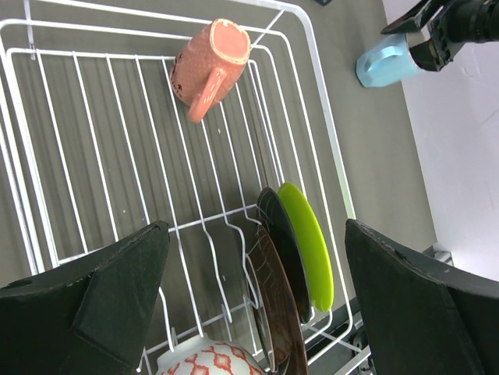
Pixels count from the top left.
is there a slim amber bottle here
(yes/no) no
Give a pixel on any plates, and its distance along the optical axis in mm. (308, 242), 294 mm
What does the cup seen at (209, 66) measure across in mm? 61
